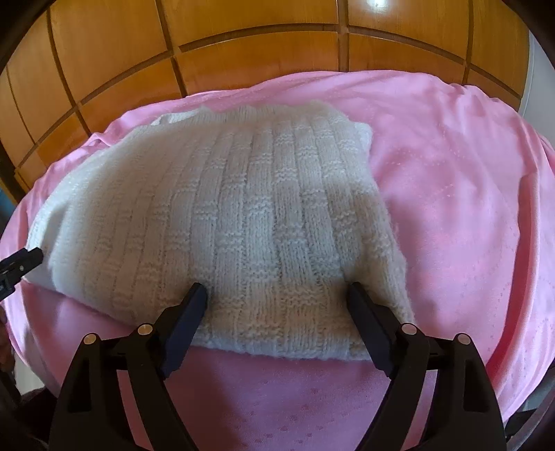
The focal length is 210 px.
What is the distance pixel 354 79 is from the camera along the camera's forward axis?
318 millimetres

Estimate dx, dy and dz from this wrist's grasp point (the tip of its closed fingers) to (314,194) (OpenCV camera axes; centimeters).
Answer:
(2.0, -6.0, 0.5)

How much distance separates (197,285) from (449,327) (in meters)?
0.165

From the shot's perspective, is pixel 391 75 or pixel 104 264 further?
pixel 391 75

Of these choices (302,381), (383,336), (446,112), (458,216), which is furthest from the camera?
(446,112)

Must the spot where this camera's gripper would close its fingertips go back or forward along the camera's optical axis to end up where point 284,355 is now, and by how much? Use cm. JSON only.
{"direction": "back", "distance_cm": 2.6}

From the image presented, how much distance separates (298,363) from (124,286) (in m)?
0.122

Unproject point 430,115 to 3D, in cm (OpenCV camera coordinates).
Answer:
(25.9, -20.0, 26.5)

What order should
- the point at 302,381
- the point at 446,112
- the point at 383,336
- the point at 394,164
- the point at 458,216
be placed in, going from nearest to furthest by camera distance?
the point at 383,336
the point at 302,381
the point at 458,216
the point at 394,164
the point at 446,112

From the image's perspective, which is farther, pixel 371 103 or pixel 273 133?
pixel 371 103

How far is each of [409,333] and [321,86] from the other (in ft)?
1.244

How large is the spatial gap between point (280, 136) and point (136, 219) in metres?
0.132

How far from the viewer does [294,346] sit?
0.101 m

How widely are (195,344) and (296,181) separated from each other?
0.123 metres

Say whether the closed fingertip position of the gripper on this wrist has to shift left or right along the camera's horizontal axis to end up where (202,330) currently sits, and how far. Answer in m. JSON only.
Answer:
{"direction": "left", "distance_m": 0.044}

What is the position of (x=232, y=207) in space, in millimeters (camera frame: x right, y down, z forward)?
(-30, -15, 135)

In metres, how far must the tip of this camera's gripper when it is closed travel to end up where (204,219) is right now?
0.067

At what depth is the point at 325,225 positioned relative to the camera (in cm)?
12.4

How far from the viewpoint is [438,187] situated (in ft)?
0.563

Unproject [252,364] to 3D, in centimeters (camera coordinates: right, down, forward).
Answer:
(-1.7, 8.0, 11.3)

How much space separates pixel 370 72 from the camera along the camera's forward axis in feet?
1.074

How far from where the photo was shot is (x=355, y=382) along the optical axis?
0.321ft

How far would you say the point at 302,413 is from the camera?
92 mm

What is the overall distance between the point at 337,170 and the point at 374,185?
0.028 meters

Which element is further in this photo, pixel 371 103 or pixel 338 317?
pixel 371 103

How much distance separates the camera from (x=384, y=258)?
10.6 centimetres

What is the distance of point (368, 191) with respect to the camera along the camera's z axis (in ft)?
0.422
